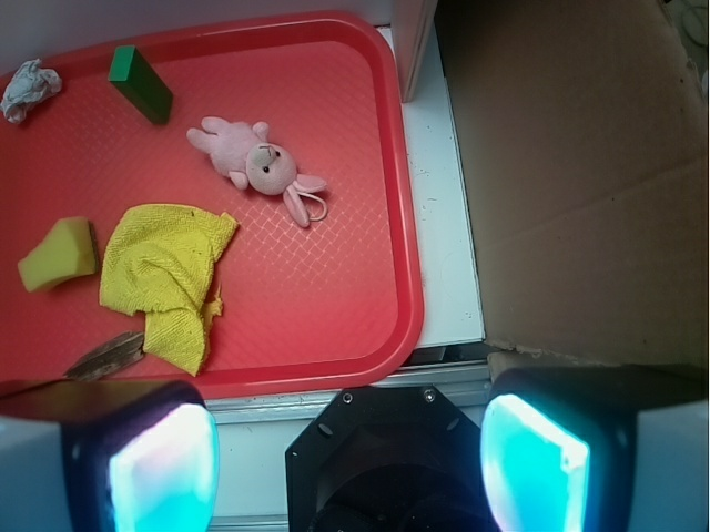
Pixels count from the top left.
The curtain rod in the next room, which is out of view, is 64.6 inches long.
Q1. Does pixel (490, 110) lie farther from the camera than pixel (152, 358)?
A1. no

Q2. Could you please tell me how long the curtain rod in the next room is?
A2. The curtain rod in the next room is 64.6 inches long.

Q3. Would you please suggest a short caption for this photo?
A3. Assorted small items on a red tray

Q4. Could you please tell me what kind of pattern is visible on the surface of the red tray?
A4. A fine crisscross diamond texture

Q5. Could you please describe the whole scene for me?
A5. A red tray holds a pink plush bunny, a green block, a crumpled yellow cloth, a yellow sponge-like piece, a crumpled whitish wad and a brown, dried-looking item. Brown cardboard is on the right, and two brightly glowing gripper parts appear at the bottom of the view.

